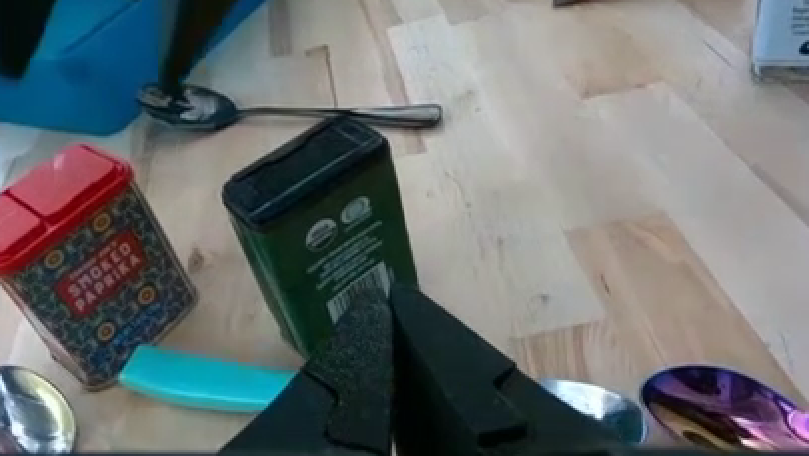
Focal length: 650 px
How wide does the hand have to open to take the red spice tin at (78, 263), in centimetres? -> Maybe 6.3 cm.
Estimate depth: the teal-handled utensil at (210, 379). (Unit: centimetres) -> Depth: 25.3 cm.
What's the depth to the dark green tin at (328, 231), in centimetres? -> 22.5 cm from the camera.
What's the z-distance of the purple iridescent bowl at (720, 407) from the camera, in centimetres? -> Roughly 19.5 cm from the viewpoint.
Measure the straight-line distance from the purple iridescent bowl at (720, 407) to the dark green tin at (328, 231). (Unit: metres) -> They're about 0.133 m apart.
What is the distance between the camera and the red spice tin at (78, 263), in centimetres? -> 25.1 cm, roughly.
